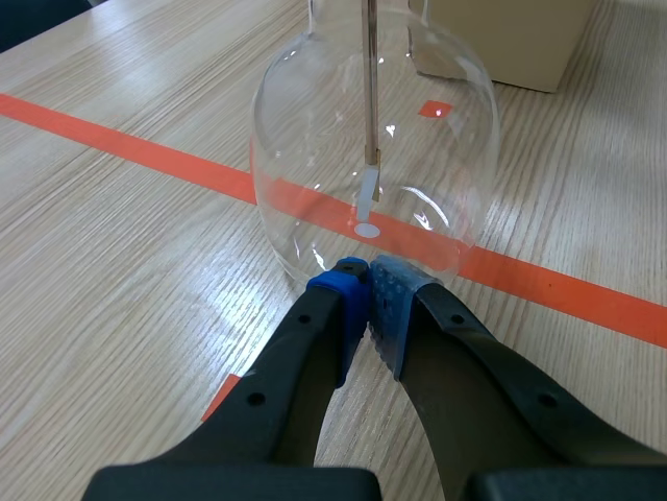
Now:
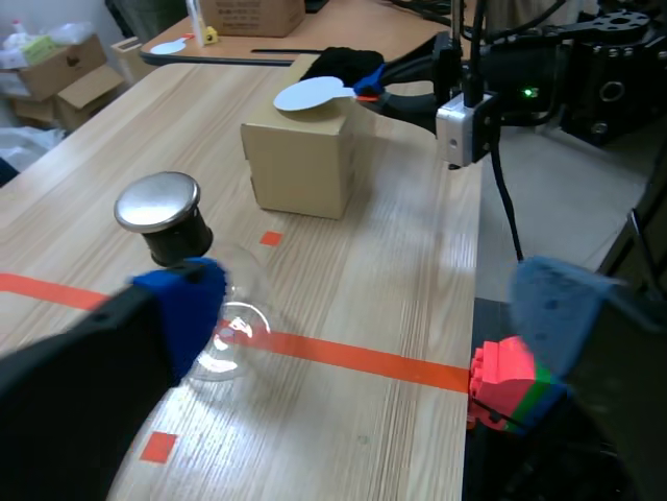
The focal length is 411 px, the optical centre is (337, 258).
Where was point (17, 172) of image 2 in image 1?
[91, 7]
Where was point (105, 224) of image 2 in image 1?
[191, 67]
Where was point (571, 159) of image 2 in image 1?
out of view
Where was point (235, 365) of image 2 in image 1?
hidden
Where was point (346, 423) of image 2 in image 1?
hidden
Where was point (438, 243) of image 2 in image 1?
out of view
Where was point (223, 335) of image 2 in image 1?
[373, 227]
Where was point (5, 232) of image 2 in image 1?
[62, 64]
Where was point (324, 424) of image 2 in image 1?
hidden
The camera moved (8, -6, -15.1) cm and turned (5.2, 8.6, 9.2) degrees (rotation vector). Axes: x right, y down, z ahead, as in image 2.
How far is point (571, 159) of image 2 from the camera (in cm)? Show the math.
Same point in image 1: out of view, so can't triangulate
Depth ≈ 180.0 cm
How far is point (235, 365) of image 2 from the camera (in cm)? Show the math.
Same point in image 1: hidden, so can't triangulate
Depth ≈ 32.5 cm
